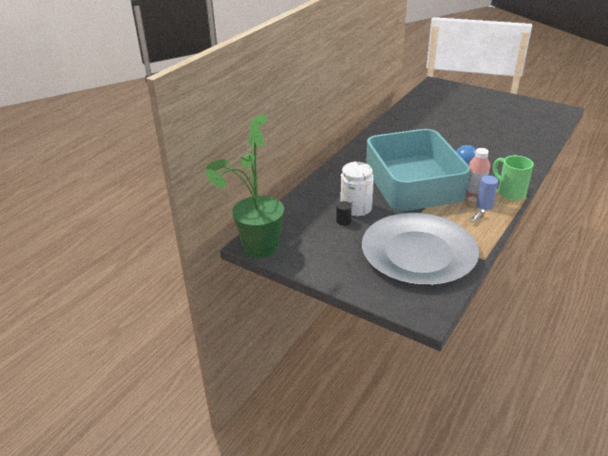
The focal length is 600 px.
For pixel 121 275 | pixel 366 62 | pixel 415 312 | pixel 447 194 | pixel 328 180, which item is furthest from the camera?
pixel 121 275

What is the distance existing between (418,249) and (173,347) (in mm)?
1197

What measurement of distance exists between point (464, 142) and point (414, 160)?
0.655ft

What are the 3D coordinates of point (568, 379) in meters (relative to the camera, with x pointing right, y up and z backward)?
(0.919, -0.527, -2.071)

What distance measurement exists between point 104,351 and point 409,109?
4.630 ft

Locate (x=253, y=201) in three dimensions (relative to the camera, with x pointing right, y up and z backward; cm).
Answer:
(-11.8, 6.1, -138.6)

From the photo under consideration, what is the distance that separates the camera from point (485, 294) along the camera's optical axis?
2427mm

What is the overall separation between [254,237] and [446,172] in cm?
62.6

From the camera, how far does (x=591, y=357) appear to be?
7.043ft

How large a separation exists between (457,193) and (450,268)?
11.04 inches

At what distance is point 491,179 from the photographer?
149.4 centimetres

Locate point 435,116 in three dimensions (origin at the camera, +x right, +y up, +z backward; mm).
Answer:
(433, 367, -1961)

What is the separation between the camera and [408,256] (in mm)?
1371

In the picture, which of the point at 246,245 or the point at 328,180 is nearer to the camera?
the point at 246,245

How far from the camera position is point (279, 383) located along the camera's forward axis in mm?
2085

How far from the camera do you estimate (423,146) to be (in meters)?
1.73

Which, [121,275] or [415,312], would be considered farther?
[121,275]

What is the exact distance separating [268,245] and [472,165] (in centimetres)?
57.2

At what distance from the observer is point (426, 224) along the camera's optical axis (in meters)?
1.46

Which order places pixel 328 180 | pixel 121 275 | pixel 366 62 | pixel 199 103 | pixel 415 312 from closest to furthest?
pixel 415 312
pixel 199 103
pixel 328 180
pixel 366 62
pixel 121 275

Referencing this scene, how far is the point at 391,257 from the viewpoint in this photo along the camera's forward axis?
1.37 metres

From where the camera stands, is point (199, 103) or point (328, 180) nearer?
point (199, 103)

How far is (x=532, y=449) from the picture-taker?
6.087ft
